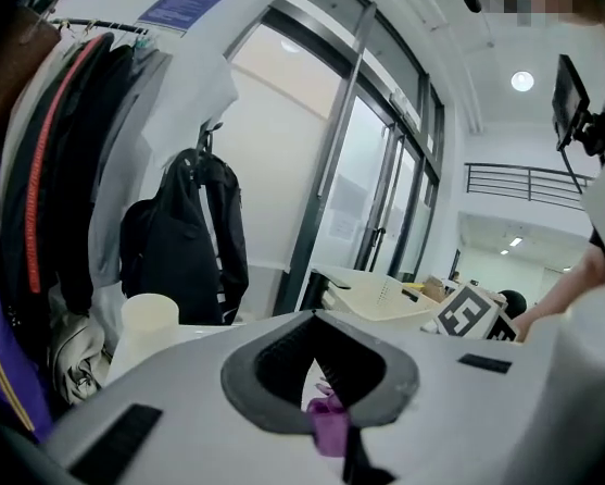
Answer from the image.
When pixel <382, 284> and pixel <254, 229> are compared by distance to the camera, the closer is pixel <382, 284>.
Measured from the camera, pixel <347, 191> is 1.38 m away.
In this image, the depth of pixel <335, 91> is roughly 1.09 m.
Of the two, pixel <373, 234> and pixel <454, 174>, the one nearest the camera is pixel <373, 234>.
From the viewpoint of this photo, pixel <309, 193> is 1.20 m away.
